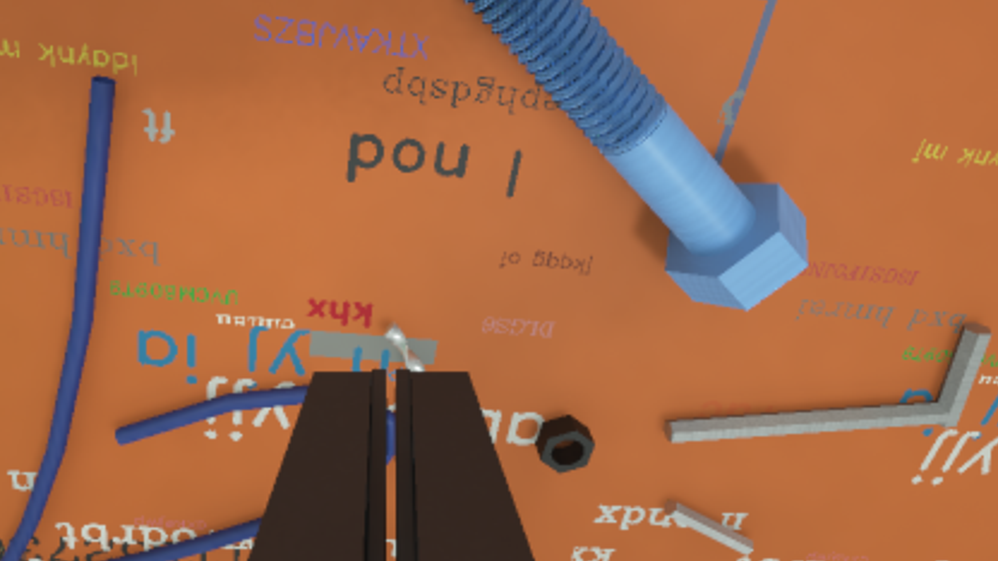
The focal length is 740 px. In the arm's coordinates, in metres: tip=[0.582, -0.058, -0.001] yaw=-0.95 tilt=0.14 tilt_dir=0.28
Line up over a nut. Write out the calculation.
Nut: at (569, 451)
Spot straight below the gripper: (375, 185)
Error right in the image ~ 0.052 m
Error up in the image ~ -0.077 m
Image right, in the arm's axes = (cos(yaw), sin(yaw)) = (cos(-0.95), sin(-0.95)) = (0.582, -0.813)
Image up, in the arm's axes = (-sin(yaw), cos(yaw)) = (0.813, 0.582)
Move = error right * image right + error up * image up = 0.052 * (0.582, -0.813) + (-0.077) * (0.813, 0.582) = (-0.032, -0.087) m
Goal = tip + move = (0.582, -0.058) + (-0.032, -0.087) = (0.550, -0.145) m
Length of the move = sqrt((-0.032)**2 + (-0.087)**2) = 0.093 m
Lined up before moving (within 0.02 m)? 0.093 >= 0.02, so no
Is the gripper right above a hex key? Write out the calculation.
Hex key: at (855, 415)
Spot straight below the gripper: (375, 185)
Error right in the image ~ 0.126 m
Error up in the image ~ -0.066 m
Image right, in the arm's axes = (cos(yaw), sin(yaw)) = (cos(-0.95), sin(-0.95)) = (0.582, -0.813)
Image up, in the arm's axes = (-sin(yaw), cos(yaw)) = (0.813, 0.582)
Move = error right * image right + error up * image up = 0.126 * (0.582, -0.813) + (-0.066) * (0.813, 0.582) = (0.020, -0.141) m
Goal = tip + move = (0.582, -0.058) + (0.020, -0.141) = (0.602, -0.199) m
Length of the move = sqrt(0.020**2 + (-0.141)**2) = 0.142 m
Lined up (within 0.02 m)? 0.142 >= 0.02, so no
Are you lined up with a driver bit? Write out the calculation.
Driver bit: at (708, 526)
Spot straight below the gripper: (375, 185)
Error right in the image ~ 0.095 m
Error up in the image ~ -0.105 m
Image right, in the arm's axes = (cos(yaw), sin(yaw)) = (cos(-0.95), sin(-0.95)) = (0.582, -0.813)
Image up, in the arm's axes = (-sin(yaw), cos(yaw)) = (0.813, 0.582)
Move = error right * image right + error up * image up = 0.095 * (0.582, -0.813) + (-0.105) * (0.813, 0.582) = (-0.030, -0.138) m
Goal = tip + move = (0.582, -0.058) + (-0.030, -0.138) = (0.552, -0.196) m
Length of the move = sqrt((-0.030)**2 + (-0.138)**2) = 0.141 m
Lined up (within 0.02 m)? 0.141 >= 0.02, so no
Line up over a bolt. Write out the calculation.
Bolt: at (632, 123)
Spot straight below the gripper: (375, 185)
Error right in the image ~ 0.048 m
Error up in the image ~ 0.020 m
Image right, in the arm's axes = (cos(yaw), sin(yaw)) = (cos(-0.95), sin(-0.95)) = (0.582, -0.813)
Image up, in the arm's axes = (-sin(yaw), cos(yaw)) = (0.813, 0.582)
Move = error right * image right + error up * image up = 0.048 * (0.582, -0.813) + 0.020 * (0.813, 0.582) = (0.044, -0.027) m
Goal = tip + move = (0.582, -0.058) + (0.044, -0.027) = (0.626, -0.085) m
Length of the move = sqrt(0.044**2 + (-0.027)**2) = 0.052 m
Lined up before moving (within 0.02 m)? 0.052 >= 0.02, so no
